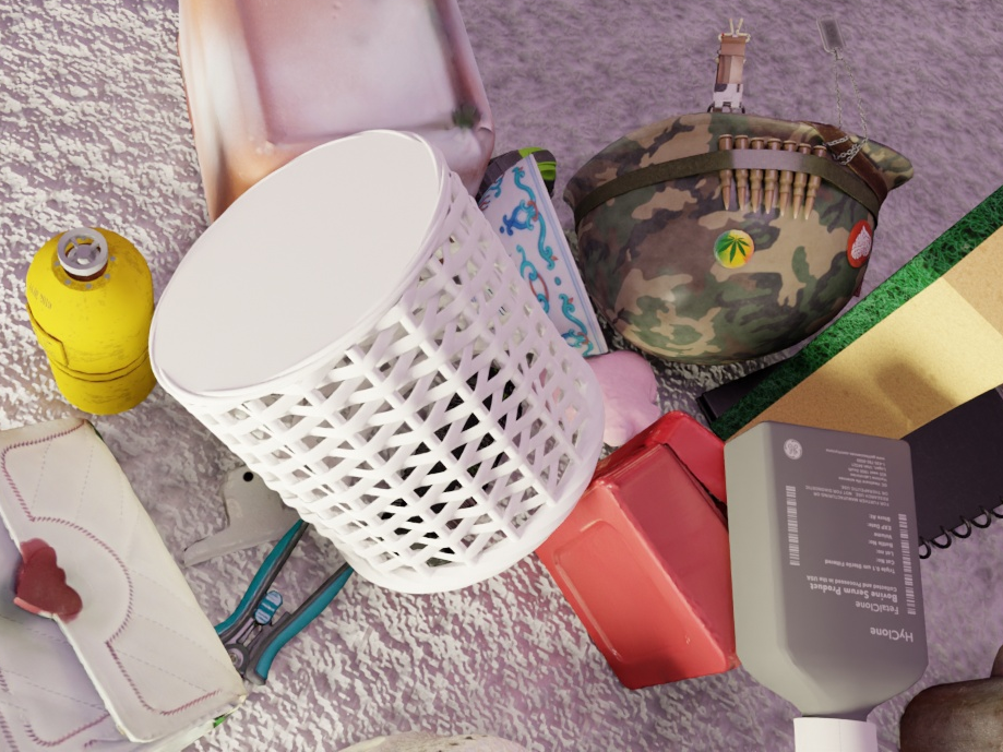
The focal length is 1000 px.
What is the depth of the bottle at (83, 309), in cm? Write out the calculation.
Opposite edges: (91, 228), (91, 414)
True size: about 11.1 cm
Size in pixels = 414 - 228 = 186 px
Distance from the camera = focal length * true size / size in pixels = 1000 * 11.1 / 186 = 59.7 cm
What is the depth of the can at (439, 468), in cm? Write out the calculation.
Opposite edges: (501, 369), (426, 563)
True size: about 13.7 cm
Size in pixels = sqrt((501 - 426)^2 + (563 - 369)^2) = 208 px
Distance from the camera = focal length * true size / size in pixels = 1000 * 13.7 / 208 = 65.9 cm
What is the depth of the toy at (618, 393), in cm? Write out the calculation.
Opposite edges: (603, 354), (621, 445)
True size: about 6.5 cm
Size in pixels = sqrt((621 - 603)^2 + (445 - 354)^2) = 93 px
Distance from the camera = focal length * true size / size in pixels = 1000 * 6.5 / 93 = 69.9 cm
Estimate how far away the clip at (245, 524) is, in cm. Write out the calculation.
Opposite edges: (263, 481), (183, 565)
True size: about 7.4 cm
Size in pixels = sqrt((263 - 183)^2 + (565 - 481)^2) = 116 px
Distance from the camera = focal length * true size / size in pixels = 1000 * 7.4 / 116 = 63.8 cm
